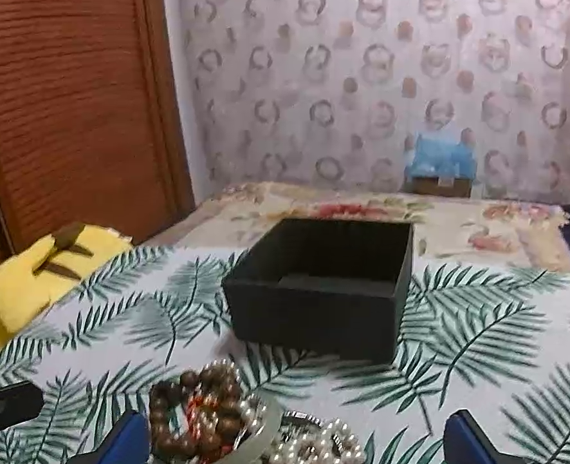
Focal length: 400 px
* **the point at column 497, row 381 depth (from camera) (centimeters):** 23
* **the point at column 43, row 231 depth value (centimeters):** 92
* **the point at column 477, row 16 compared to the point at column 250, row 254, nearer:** point at column 250, row 254
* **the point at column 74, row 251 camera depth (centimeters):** 73
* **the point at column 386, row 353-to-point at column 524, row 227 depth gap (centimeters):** 86
